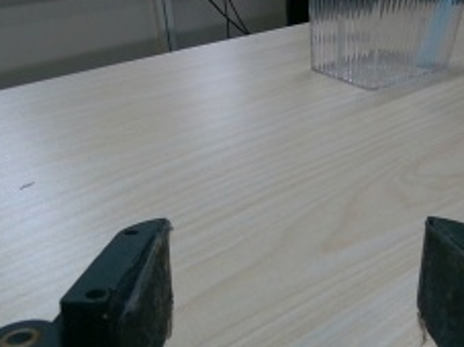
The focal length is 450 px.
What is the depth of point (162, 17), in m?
1.444
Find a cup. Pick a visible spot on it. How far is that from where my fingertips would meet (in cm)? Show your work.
Where the fingertips would meet: pixel (299, 245), depth ≈ 11.4 cm
Cup: pixel (385, 23), depth ≈ 32.2 cm
Forward = object depth − fingertip depth = 32.2 − 11.4 = 20.8 cm
Right of the fingertips ≈ 8.0 cm
Down from the fingertips ≈ -14.8 cm
Distance = √(forward² + right² + down²) = √(20.8² + 8.0² + (-14.8)²) = 26.8 cm
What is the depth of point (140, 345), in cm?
7.7
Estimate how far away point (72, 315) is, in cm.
6.6
